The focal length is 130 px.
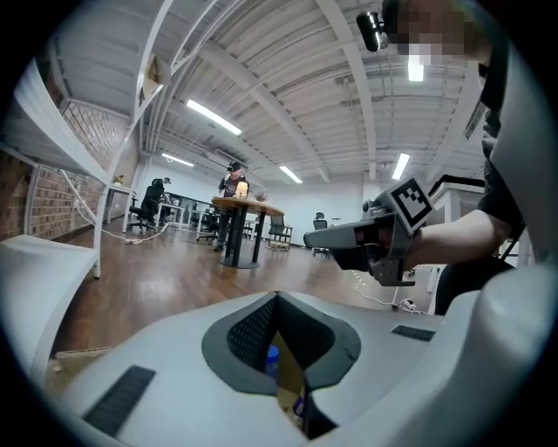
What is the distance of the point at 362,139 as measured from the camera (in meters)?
2.473

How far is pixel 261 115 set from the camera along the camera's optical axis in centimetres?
237.5

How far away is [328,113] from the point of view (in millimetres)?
2060

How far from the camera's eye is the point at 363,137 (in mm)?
2416

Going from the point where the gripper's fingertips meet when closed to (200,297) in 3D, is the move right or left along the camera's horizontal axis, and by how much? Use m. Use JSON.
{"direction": "left", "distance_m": 0.475}

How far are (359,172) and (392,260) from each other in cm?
484.6

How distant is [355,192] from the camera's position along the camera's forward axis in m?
3.927

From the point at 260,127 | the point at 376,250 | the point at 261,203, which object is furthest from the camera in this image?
the point at 260,127

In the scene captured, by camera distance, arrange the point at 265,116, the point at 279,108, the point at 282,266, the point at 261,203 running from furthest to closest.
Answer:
the point at 265,116
the point at 279,108
the point at 282,266
the point at 261,203

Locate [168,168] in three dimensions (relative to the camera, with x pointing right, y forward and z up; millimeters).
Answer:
(-4096, 3850, 1962)

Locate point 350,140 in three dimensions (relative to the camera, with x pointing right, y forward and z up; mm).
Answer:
(1698, 2664, 1947)

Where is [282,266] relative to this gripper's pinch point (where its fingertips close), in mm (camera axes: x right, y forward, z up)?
(28, 1623, -555)

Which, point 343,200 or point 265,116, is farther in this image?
point 343,200

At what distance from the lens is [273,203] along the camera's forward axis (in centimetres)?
536.1

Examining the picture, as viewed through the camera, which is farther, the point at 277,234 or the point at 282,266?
the point at 277,234

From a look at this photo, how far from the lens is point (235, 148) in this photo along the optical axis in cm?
340.6

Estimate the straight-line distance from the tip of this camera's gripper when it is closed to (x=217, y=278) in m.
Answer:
1.082

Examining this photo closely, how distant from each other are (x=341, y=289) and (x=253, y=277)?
2.800 feet

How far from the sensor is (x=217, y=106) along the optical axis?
6.946 ft

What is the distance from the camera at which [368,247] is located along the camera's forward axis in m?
0.163

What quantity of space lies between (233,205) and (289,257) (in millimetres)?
1554

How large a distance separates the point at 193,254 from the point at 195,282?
82.5 cm

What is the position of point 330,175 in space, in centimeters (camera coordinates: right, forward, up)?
(180.9, 440.8, 167.6)

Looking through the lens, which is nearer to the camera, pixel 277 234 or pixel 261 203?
pixel 261 203

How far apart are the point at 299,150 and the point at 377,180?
258.0cm

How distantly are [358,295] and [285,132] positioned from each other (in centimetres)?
339.3

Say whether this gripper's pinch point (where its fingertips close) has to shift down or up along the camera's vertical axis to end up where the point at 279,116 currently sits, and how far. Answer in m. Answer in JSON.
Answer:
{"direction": "up", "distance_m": 2.032}
